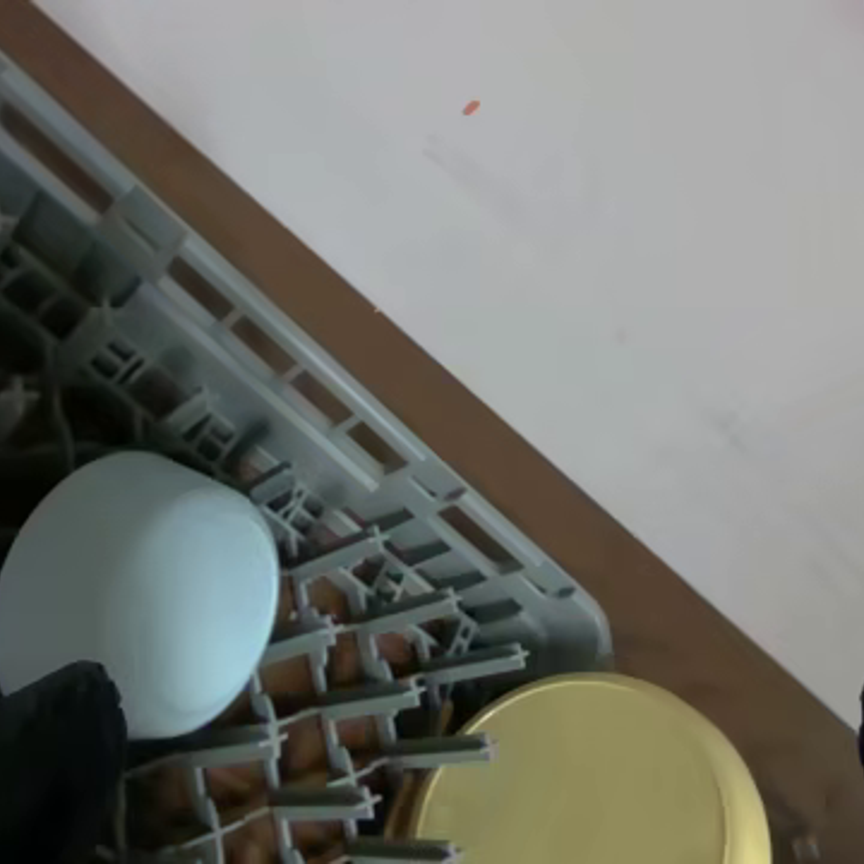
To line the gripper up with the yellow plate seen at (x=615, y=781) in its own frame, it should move 6.4 centimetres to the right and 24.9 centimetres down.
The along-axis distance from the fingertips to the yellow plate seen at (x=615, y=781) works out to 19.7 centimetres.
